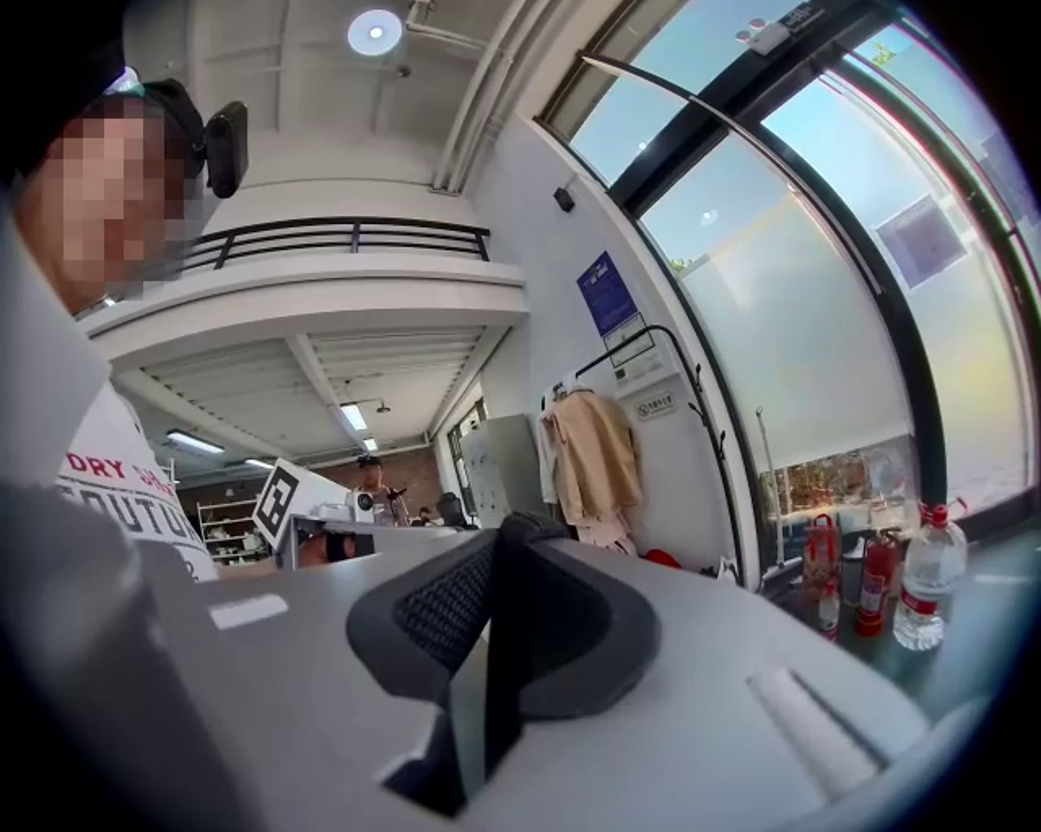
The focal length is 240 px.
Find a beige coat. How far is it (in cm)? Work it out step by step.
Position in the image: (591, 437)
Edges: (581, 392), (605, 517)
Size in the image = sqrt((605 - 581)^2 + (517 - 392)^2) = 127 px
Real size: about 72.5 cm
Distance from the camera = focal length * real size / size in the image = 240 * 72.5 / 127 = 137.0 cm
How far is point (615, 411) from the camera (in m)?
1.472
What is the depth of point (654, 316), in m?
1.178
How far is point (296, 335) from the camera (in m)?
1.461
